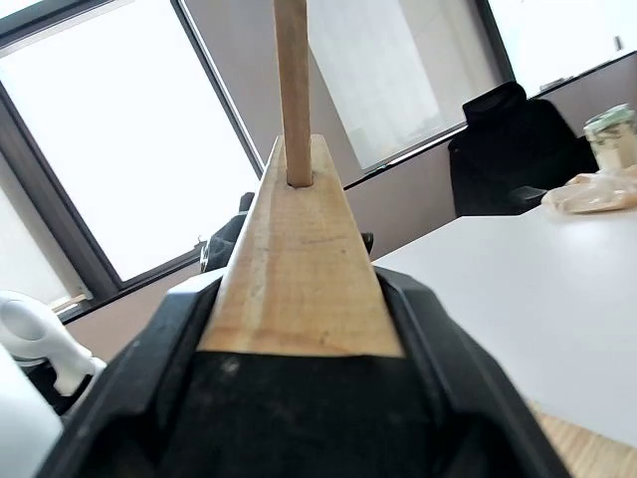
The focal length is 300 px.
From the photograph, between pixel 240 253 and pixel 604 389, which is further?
pixel 604 389

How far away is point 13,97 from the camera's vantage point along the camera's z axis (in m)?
1.221

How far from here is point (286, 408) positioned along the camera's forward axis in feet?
0.192

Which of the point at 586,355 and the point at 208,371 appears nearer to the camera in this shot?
the point at 208,371

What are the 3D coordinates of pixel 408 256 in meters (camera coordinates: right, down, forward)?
(0.247, 0.000, 0.784)

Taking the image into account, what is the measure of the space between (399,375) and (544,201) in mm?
783

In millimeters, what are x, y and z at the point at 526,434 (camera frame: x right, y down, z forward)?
(36, 30, 51)

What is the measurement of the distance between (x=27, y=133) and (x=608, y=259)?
1.881 metres

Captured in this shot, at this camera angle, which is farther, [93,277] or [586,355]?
[93,277]

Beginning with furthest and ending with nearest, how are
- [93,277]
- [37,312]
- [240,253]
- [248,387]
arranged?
1. [93,277]
2. [37,312]
3. [240,253]
4. [248,387]

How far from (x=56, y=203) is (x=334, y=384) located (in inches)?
64.61

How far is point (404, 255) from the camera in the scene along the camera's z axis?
0.806 meters

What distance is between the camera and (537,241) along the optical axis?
0.556 m

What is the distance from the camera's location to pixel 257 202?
112 millimetres

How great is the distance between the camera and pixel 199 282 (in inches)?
3.52

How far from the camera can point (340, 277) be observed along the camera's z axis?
0.278 feet

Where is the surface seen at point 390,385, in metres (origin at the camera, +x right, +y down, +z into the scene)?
(0.016, 0.027, 0.062)

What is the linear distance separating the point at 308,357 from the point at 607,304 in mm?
437

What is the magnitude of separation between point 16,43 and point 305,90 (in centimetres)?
183.9

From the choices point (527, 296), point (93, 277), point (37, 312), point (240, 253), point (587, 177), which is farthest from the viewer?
point (93, 277)

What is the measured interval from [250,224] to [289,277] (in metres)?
0.029

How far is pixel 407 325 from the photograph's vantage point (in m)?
0.074

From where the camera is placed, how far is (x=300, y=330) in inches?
2.82
